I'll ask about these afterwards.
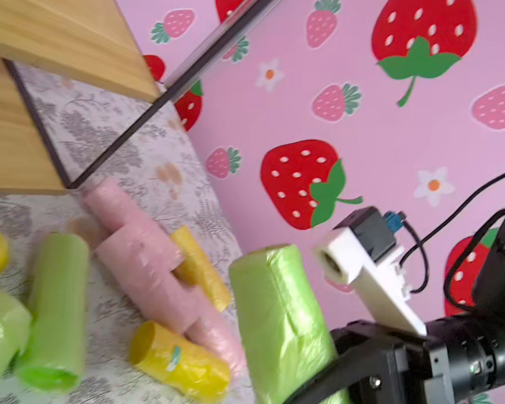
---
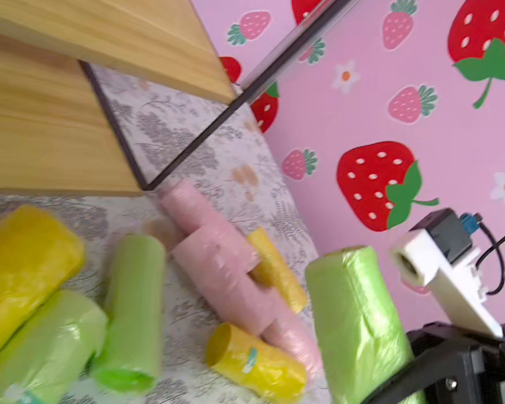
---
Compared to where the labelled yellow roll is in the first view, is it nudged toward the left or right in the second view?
right
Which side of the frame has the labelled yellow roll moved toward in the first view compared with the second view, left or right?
left
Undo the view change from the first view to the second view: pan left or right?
right
